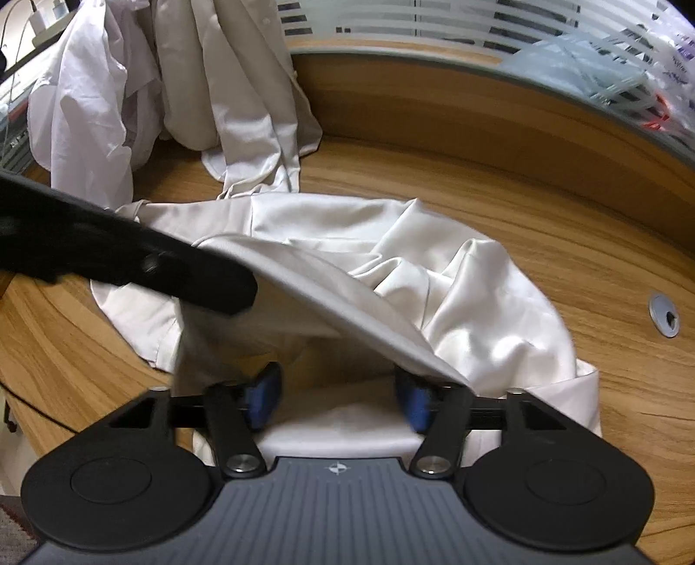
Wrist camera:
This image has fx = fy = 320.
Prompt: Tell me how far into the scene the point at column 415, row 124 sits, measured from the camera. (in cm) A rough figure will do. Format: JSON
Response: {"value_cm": 36}

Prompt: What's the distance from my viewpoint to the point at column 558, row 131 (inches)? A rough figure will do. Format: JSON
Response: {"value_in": 11}

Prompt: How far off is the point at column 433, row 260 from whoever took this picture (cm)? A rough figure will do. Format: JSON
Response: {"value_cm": 27}

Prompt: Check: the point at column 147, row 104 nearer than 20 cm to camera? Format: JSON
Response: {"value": false}

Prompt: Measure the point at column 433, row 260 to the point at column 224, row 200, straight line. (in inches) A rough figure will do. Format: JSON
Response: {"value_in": 9}

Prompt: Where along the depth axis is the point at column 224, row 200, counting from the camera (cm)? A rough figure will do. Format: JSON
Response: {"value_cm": 33}

